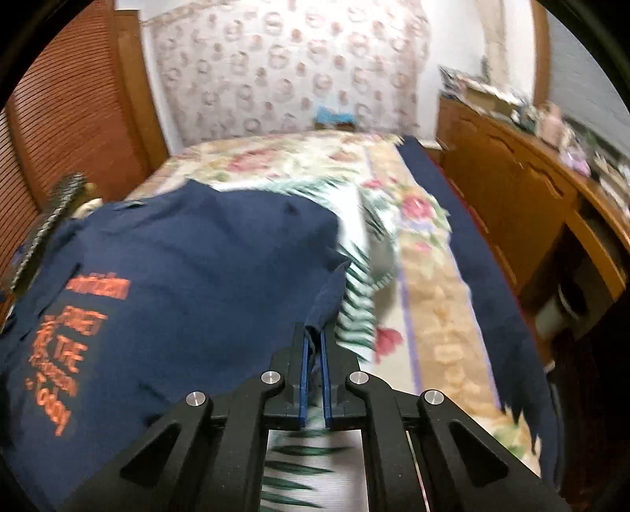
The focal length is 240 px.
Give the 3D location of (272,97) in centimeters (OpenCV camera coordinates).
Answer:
(-30.9, -132.1, 152.9)

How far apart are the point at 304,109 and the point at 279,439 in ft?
6.531

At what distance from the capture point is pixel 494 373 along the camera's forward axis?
1.029ft

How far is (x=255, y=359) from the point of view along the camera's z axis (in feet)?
0.544

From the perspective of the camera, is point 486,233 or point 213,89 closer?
point 486,233

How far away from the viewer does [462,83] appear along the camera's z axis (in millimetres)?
1027

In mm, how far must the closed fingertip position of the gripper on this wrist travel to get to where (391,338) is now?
297

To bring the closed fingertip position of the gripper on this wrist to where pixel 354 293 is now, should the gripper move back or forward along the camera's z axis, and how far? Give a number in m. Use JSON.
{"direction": "forward", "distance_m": 0.056}

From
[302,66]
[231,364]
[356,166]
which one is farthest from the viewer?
[302,66]

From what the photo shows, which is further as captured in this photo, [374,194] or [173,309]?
[374,194]

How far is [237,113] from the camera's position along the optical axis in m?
1.621

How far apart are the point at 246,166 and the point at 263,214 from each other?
2.681 feet

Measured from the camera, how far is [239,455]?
0.156 ft

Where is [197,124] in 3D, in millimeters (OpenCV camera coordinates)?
(-996, -1256, 1684)

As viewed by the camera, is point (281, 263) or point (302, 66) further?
point (302, 66)

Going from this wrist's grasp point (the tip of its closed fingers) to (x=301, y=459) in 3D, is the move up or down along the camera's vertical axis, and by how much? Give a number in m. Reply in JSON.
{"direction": "down", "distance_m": 0.069}

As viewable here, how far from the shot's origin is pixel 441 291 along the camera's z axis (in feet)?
1.456

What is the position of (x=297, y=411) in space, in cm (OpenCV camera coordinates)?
(-0.5, 4.5, 6.9)

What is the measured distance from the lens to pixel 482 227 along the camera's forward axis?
1167 millimetres

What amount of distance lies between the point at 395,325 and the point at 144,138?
1.496 metres

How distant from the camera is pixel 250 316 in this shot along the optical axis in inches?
7.40

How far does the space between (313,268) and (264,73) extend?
1921 mm

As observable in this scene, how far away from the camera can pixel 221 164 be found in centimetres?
100.1

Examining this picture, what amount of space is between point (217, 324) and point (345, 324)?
0.099 metres

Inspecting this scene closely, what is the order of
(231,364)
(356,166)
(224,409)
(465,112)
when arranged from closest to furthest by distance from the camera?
(224,409), (231,364), (356,166), (465,112)

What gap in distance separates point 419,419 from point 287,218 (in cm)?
21.6

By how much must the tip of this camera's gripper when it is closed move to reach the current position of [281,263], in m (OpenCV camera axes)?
(-0.029, -0.041, 0.084)
